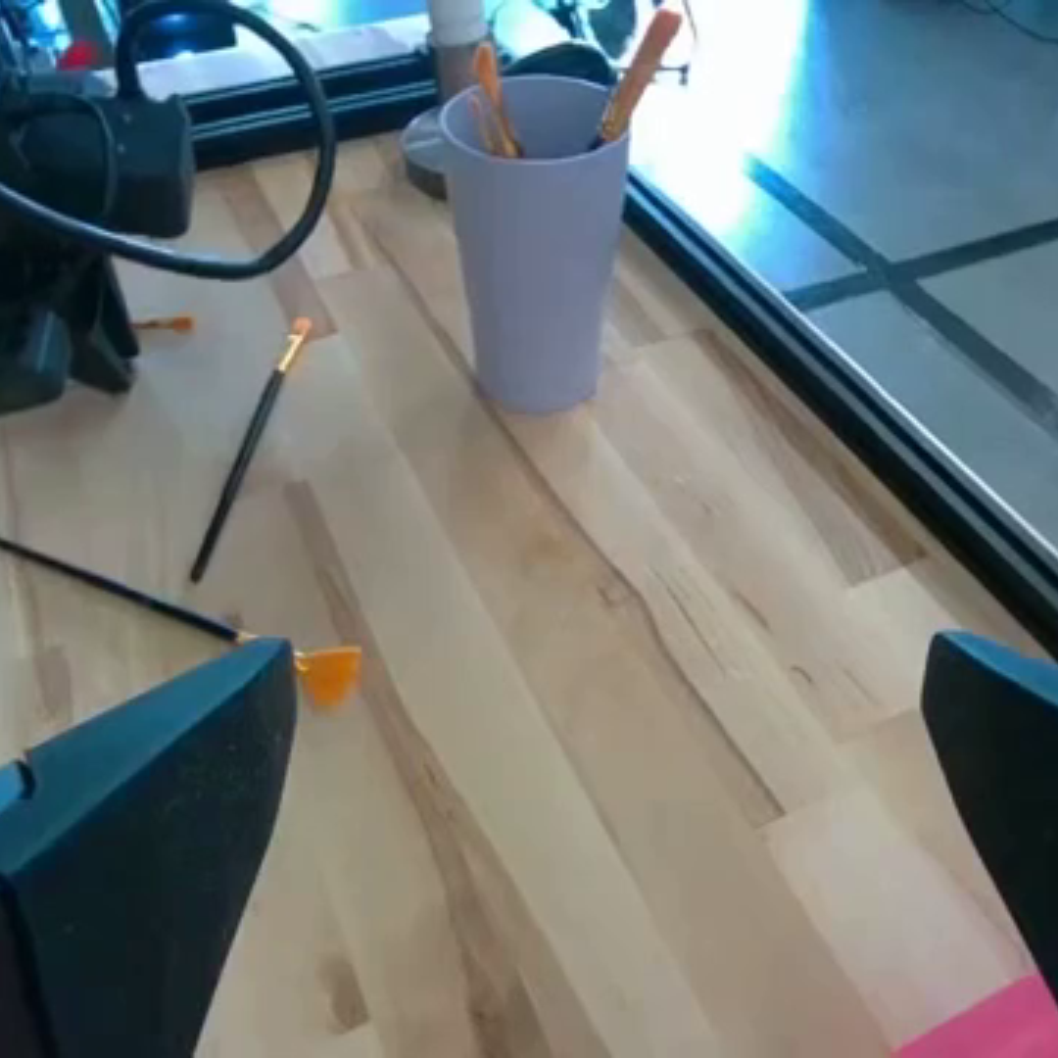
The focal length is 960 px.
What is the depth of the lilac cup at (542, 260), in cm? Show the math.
Physical size ~ 14.1 cm
Endpoints: (503, 81), (574, 406)
Apparent size = sqrt((574 - 503)**2 + (406 - 81)**2) = 333 px
Depth = focal length * physical size / apparent size = 960 * 14.1 / 333 = 40.6 cm
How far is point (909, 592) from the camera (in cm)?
37.9
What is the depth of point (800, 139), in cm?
245.7
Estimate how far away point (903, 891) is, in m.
0.299
